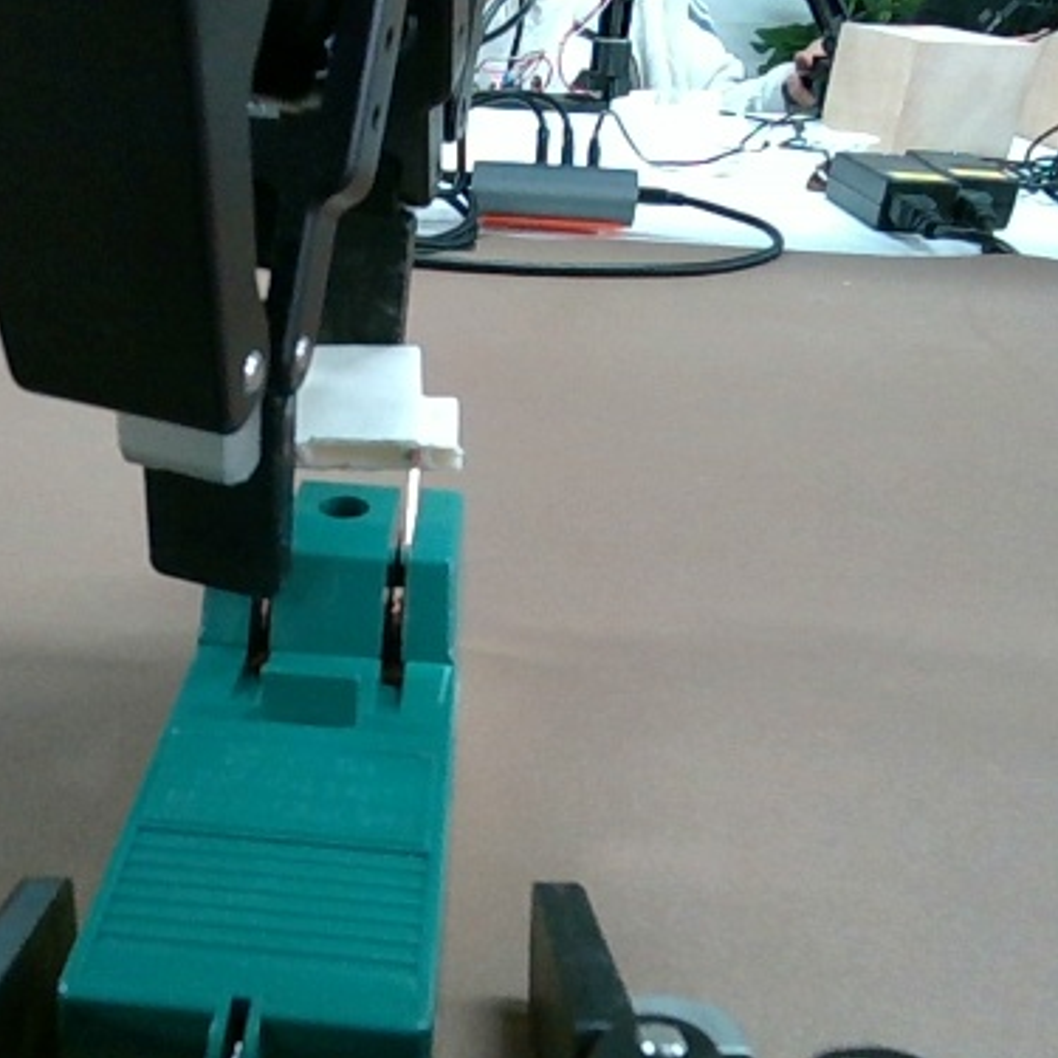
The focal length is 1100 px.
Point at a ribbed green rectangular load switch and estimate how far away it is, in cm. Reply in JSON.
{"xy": [249, 986], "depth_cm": 12.5}
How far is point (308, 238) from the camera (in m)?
0.14
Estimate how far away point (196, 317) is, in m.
0.12
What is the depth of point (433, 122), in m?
0.18
